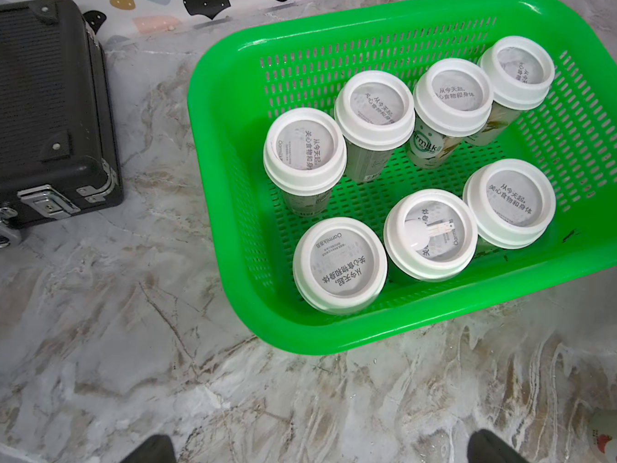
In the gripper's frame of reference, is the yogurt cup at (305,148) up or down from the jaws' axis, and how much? Go 5.8 centimetres up.
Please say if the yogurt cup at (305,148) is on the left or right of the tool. Pretty sure it's left.
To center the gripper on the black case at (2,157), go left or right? Left, I think.
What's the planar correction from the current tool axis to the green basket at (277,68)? Go 3.8 centimetres left and 11.5 centimetres up.
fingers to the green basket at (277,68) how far That's about 29.4 centimetres.
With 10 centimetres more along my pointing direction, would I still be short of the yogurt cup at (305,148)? Yes
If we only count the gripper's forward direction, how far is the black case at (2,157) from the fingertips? Looks like 20.9 centimetres.
